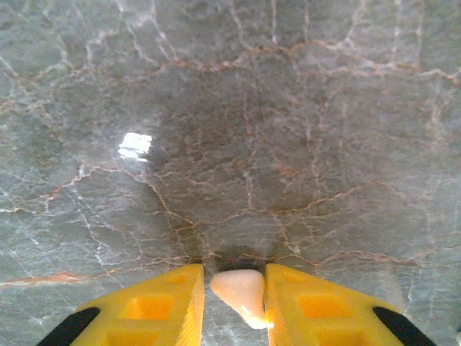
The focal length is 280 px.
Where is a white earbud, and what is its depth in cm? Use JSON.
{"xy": [242, 291], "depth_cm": 8.6}
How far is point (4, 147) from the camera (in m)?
0.069
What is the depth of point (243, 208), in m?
0.077
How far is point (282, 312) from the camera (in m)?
0.064
